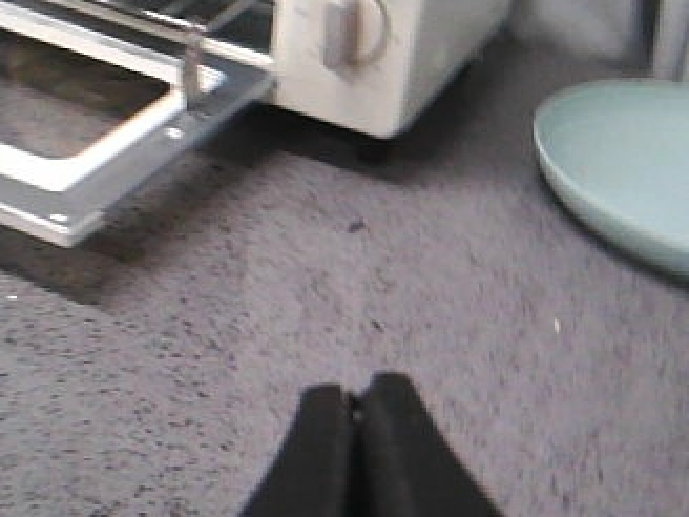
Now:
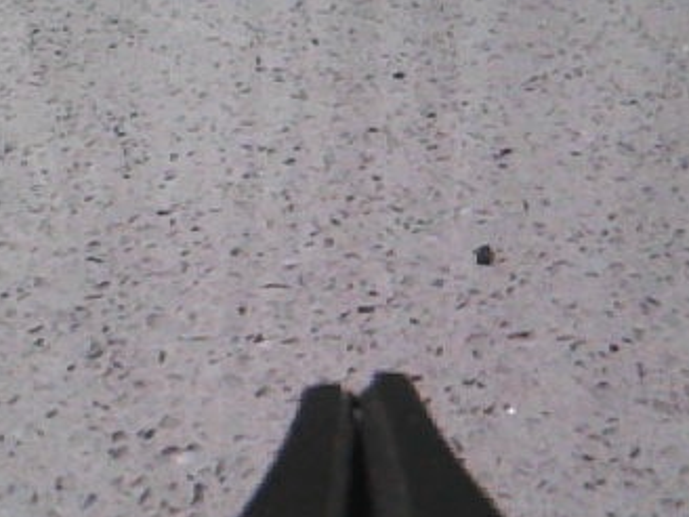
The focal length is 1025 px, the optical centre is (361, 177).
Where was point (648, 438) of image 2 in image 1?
out of view
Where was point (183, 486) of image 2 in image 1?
out of view
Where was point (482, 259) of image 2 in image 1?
out of view
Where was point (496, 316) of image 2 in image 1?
out of view
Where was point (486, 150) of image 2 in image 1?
out of view
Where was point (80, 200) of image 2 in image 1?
out of view
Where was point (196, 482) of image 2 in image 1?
out of view
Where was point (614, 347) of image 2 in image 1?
out of view
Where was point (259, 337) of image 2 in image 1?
out of view
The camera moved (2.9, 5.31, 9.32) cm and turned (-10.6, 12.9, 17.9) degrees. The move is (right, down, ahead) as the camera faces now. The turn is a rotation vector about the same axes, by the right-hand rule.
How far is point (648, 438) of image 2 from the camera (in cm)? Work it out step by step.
Same point in image 1: out of view, so can't triangulate
Depth by eye ~ 16.6 cm
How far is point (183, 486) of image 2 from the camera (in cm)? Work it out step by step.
Same point in image 1: out of view, so can't triangulate
Depth by eye ~ 15.9 cm
